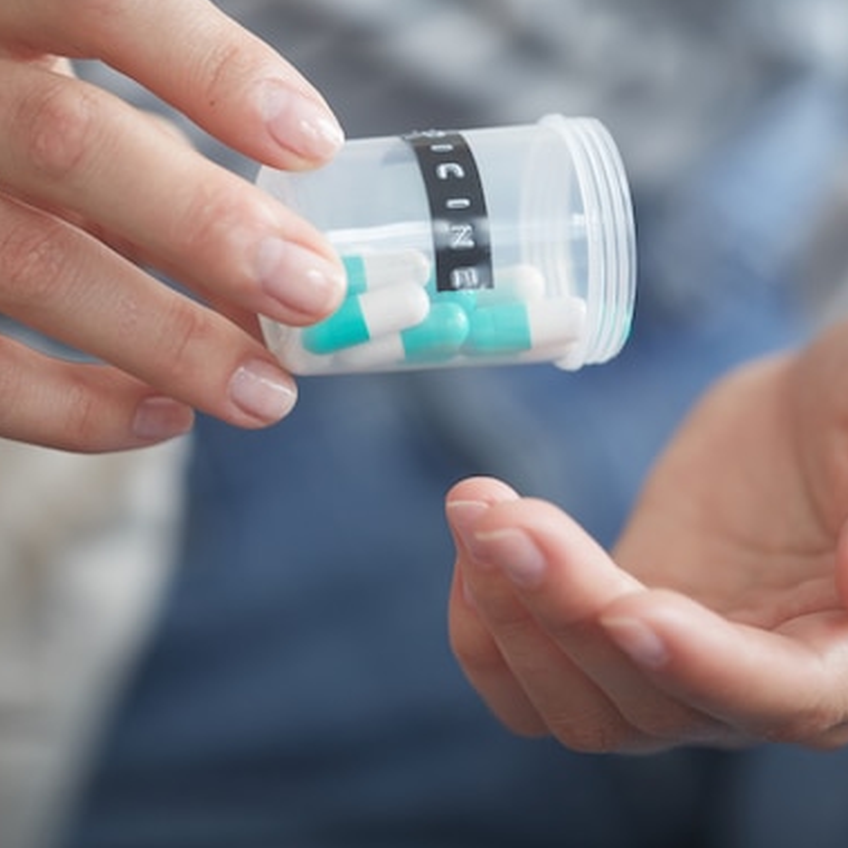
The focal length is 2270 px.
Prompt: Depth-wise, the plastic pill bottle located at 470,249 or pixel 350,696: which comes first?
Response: The plastic pill bottle located at 470,249, I think.

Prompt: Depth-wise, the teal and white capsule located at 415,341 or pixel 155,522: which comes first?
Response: The teal and white capsule located at 415,341, I think.

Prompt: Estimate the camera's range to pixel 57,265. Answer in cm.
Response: 34.6 centimetres.

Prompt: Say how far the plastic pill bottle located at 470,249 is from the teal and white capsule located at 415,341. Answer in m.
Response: I get 0.017 metres.

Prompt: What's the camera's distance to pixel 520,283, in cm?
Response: Its depth is about 36.7 centimetres.

